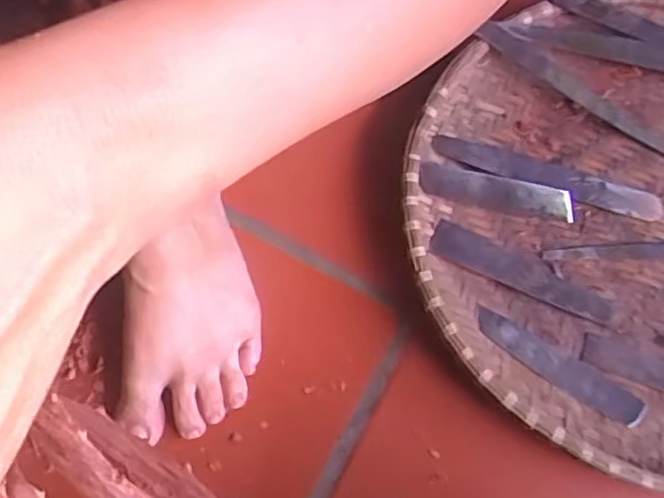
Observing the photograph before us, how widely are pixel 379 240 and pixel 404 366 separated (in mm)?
83

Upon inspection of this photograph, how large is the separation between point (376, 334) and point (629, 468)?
160 millimetres

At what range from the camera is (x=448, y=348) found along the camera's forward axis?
0.412 m

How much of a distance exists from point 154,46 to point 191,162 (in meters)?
0.027

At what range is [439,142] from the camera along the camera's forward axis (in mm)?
468

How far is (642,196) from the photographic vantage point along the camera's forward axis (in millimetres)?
458

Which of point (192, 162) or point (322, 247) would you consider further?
point (322, 247)

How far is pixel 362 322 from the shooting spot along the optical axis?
0.440 meters

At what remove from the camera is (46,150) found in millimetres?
130

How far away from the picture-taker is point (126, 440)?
0.661ft

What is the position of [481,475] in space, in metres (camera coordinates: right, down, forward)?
(0.089, 0.134, 0.408)

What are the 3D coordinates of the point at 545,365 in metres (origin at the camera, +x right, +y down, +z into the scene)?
(0.133, 0.073, 0.430)

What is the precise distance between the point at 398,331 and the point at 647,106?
0.240 m

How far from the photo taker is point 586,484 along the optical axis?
0.393 m

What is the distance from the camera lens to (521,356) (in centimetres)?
43.1

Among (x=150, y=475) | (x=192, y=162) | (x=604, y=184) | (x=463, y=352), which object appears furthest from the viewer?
(x=604, y=184)

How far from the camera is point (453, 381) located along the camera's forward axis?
0.414 metres

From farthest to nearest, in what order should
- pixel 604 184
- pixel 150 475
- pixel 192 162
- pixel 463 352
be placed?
pixel 604 184 → pixel 463 352 → pixel 150 475 → pixel 192 162

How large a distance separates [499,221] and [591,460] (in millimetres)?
159

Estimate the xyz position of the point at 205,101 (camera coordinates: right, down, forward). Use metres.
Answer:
(-0.030, -0.035, 0.159)

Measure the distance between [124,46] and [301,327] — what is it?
1.045 feet

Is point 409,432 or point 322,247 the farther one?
point 322,247

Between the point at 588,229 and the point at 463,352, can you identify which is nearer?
the point at 463,352
